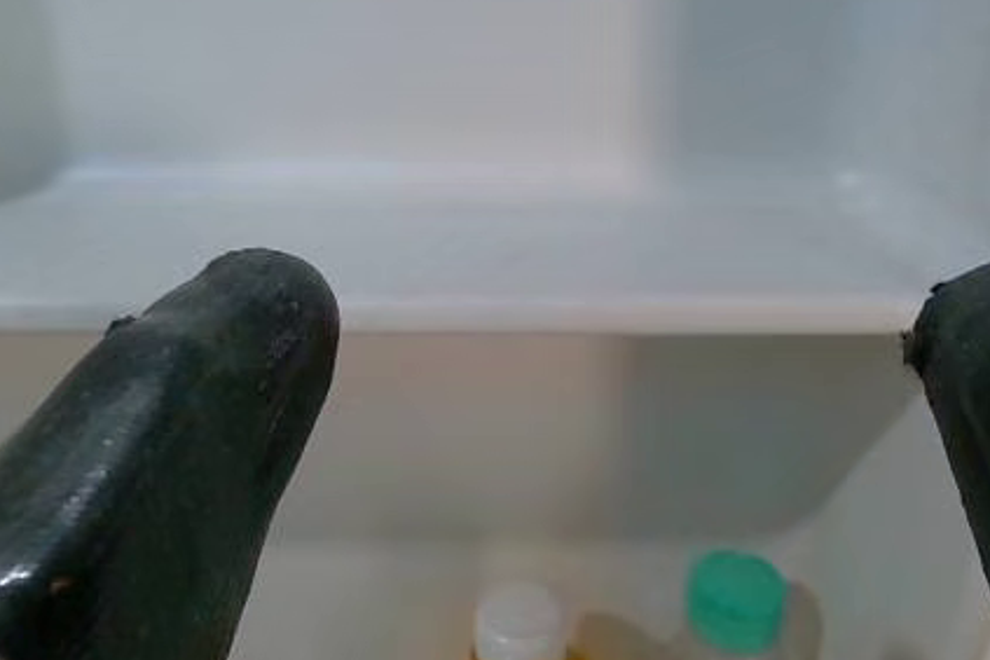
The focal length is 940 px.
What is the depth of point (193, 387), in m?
0.070
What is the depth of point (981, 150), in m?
0.208
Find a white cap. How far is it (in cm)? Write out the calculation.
Location: (518, 616)
Endpoints: (476, 636), (565, 636)
Size in pixels = 565 − 476 = 89 px
Real size ≈ 2.7 cm
Depth = focal length × real size ÷ size in pixels = 940 × 2.7 ÷ 89 = 28.5 cm
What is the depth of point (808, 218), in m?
0.236
